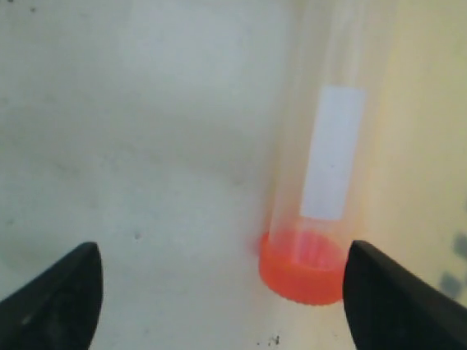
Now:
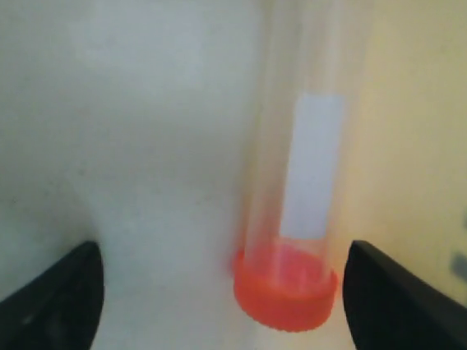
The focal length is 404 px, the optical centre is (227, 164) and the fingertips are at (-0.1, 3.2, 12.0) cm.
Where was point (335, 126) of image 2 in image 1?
[354, 117]
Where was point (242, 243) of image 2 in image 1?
[267, 226]
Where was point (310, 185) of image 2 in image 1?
[329, 170]
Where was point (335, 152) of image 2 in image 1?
[354, 141]
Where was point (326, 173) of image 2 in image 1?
[345, 160]
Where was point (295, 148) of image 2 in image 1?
[317, 136]
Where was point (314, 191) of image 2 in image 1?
[333, 176]
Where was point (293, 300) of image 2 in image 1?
[311, 274]
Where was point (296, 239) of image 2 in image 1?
[315, 219]
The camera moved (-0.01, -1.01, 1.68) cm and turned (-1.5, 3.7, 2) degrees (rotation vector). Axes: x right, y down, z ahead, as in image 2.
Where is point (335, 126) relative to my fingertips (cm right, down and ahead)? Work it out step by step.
In image 1: (354, 117)
Lens distortion: small
With the camera's turn undone = (354, 117) rotated by (1.5, -3.7, -2) degrees = (324, 103)
Disparity in y = 103 - 126 = -23 px
Pixels from centre = 103 - 164 = -61 px
Depth = (focal length * move down - pixels from centre * move ahead) / disparity = (404 * (-1.01) - (-61) * 1.68) / (-23) = (-408.04 - (-102.48)) / (-23) = -305.56 / (-23) = 13.3 cm
Right of the camera = (x - centre x) * depth / focal length = (335 - 227) * 13.3 / 404 = 3.6 cm
Down from the camera = (y - centre y) * depth / focal length = (126 - 164) * 13.3 / 404 = -1.3 cm
Offset = (right, down, depth) - fingertips = (3.6, -1.3, 13.3) - (-0.1, 3.2, 12.0) = (3.7, -4.5, 1.3) cm
If I closed now, would that point be between the fingertips? no
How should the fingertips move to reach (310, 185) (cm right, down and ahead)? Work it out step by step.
In image 1: (329, 170)
Lens distortion: small
With the camera's turn undone = (329, 170) rotated by (1.5, -3.7, -2) degrees = (302, 156)
Disparity in y = 156 - 185 = -29 px
Pixels from centre = 156 - 164 = -8 px
Depth = (focal length * move down - pixels from centre * move ahead) / disparity = (404 * (-1.01) - (-8) * 1.68) / (-29) = (-408.04 - (-13.44)) / (-29) = -394.6 / (-29) = 13.6 cm
Right of the camera = (x - centre x) * depth / focal length = (310 - 227) * 13.6 / 404 = 2.8 cm
Down from the camera = (y - centre y) * depth / focal length = (185 - 164) * 13.6 / 404 = 0.7 cm
Offset = (right, down, depth) - fingertips = (2.8, 0.7, 13.6) - (-0.1, 3.2, 12.0) = (2.9, -2.5, 1.6) cm
If I closed now, would that point be between the fingertips? no
